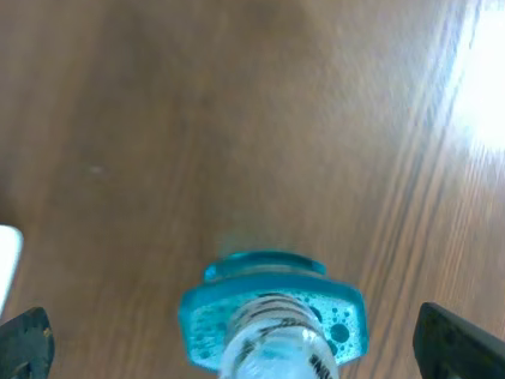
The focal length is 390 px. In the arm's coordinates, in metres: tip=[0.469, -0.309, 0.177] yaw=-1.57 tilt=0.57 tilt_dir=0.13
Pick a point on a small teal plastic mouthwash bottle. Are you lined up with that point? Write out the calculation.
Small teal plastic mouthwash bottle: pixel (265, 290)
Going straight down, the gripper lands at: (244, 294)
Offset right in the picture ≈ 0.007 m
Offset up in the picture ≈ 0.002 m
Picture right, in the arm's axes = (cos(yaw), sin(yaw)) = (cos(-1.57), sin(-1.57)) = (0.001, -1.000)
Picture up, in the arm's axes = (-sin(yaw), cos(yaw)) = (1.000, 0.001)
Move = offset right · picture right + offset up · picture up = 0.007 · (0.001, -1.000) + 0.002 · (1.000, 0.001) = (0.002, -0.007) m
Goal = tip + move = (0.469, -0.309) + (0.002, -0.007) = (0.471, -0.316) m
Length of the move = √(0.002² + (-0.007)²) = 0.007 m
Lined up (within 0.02 m)? 0.007 < 0.02, so yes
